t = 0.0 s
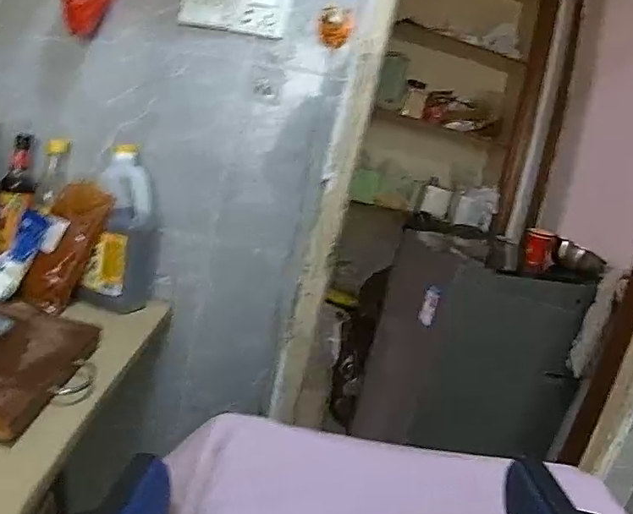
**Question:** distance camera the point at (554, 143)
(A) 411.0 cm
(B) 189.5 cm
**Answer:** B

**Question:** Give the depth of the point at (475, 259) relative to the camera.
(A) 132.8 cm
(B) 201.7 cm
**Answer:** A

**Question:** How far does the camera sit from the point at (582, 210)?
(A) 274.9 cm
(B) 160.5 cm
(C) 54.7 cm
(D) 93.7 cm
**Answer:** B

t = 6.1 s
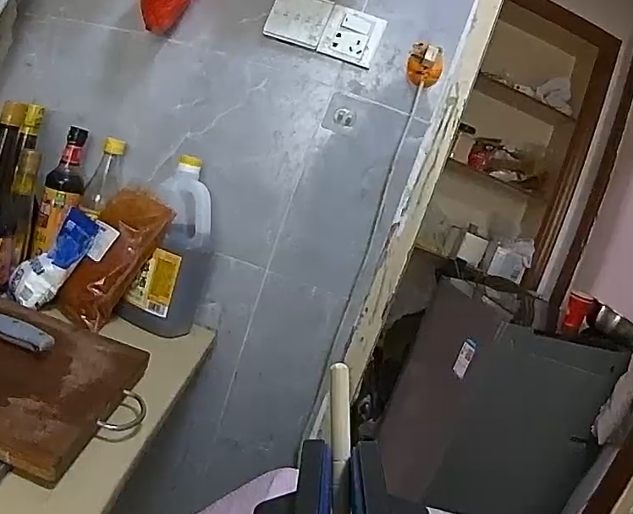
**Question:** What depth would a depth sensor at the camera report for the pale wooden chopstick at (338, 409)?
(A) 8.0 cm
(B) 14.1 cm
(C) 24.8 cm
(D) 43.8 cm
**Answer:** B

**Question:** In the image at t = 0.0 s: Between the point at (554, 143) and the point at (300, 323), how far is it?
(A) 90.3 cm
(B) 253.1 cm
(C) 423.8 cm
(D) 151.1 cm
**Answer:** D

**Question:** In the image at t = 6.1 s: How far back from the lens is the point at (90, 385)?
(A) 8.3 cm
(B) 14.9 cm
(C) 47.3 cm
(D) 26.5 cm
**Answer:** C

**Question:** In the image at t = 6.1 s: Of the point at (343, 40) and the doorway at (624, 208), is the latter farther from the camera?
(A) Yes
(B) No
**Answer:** A

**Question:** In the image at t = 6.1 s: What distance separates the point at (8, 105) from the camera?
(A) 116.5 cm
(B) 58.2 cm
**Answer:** B

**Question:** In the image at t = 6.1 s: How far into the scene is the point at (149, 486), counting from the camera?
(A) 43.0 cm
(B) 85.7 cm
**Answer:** B

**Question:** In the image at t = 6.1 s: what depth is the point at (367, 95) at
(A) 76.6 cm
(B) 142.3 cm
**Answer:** A

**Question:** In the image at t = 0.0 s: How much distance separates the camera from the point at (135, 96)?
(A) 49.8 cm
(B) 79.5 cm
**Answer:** B

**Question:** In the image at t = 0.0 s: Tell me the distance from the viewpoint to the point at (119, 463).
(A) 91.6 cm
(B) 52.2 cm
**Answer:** A

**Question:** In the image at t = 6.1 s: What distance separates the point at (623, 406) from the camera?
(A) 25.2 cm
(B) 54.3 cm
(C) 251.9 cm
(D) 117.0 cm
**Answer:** D

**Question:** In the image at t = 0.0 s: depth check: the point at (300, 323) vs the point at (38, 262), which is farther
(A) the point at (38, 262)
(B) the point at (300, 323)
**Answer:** B

